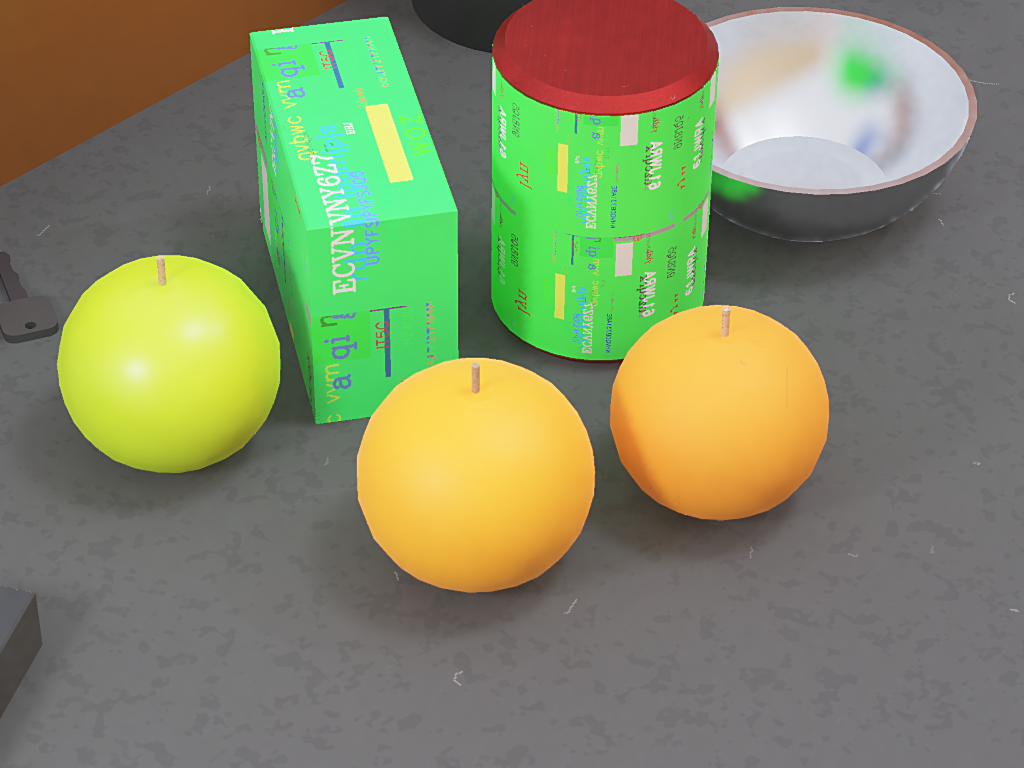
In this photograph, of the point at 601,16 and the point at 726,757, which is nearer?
the point at 726,757

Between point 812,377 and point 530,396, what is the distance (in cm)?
9.3

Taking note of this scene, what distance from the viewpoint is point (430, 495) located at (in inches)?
34.07

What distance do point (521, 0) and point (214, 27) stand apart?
11.8cm

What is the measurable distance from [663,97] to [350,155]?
0.340 feet

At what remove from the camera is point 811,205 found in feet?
3.282

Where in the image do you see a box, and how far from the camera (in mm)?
(353, 212), 922 mm

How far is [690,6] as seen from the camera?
1.167 m

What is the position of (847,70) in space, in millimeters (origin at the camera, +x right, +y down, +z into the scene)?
(125, -117, 1088)

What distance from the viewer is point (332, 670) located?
88.1 centimetres

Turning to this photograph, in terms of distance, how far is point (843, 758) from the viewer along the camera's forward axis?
855 millimetres

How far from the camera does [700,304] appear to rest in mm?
1005

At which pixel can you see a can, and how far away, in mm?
(600, 171), 937 mm

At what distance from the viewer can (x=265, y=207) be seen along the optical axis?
1.030 m

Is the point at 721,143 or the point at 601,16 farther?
the point at 721,143

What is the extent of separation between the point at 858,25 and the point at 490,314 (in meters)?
0.187

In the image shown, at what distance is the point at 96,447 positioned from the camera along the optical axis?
93.8 centimetres

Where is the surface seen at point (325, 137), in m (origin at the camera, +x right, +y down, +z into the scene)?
(-0.061, -0.081, 0.953)

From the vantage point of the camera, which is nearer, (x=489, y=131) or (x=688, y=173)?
(x=688, y=173)
